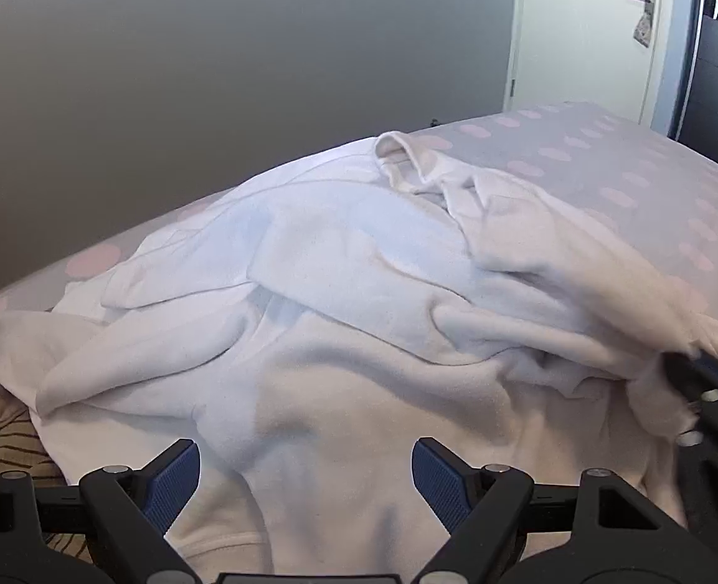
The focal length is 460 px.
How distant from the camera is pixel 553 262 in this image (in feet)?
0.729

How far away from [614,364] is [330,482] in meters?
0.151

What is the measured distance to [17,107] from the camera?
2.871ft

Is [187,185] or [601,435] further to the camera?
[187,185]

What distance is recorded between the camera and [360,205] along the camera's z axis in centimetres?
26.2

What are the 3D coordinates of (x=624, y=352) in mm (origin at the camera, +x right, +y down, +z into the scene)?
(136, 27, 211)

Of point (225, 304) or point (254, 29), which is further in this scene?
point (254, 29)

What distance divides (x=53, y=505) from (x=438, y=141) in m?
0.834

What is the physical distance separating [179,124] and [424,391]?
1.264 meters

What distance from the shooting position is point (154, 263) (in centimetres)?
31.0

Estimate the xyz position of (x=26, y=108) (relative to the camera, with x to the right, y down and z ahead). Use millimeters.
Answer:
(-807, -490, 894)

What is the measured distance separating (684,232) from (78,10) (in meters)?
1.376

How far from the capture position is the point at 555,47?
195.6 centimetres

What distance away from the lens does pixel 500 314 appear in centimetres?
22.4

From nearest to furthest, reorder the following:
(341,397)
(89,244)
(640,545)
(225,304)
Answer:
(640,545) < (341,397) < (225,304) < (89,244)

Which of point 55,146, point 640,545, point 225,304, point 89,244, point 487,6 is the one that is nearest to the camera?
point 640,545

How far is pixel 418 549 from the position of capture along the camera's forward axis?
0.188 m

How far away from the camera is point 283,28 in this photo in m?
1.285

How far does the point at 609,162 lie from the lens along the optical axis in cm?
85.9

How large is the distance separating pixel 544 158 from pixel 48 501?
0.899 meters

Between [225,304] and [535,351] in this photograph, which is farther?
[225,304]

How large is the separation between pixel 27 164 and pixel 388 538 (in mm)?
1242

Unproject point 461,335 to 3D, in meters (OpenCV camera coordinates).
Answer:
(0.050, 0.020, 0.224)
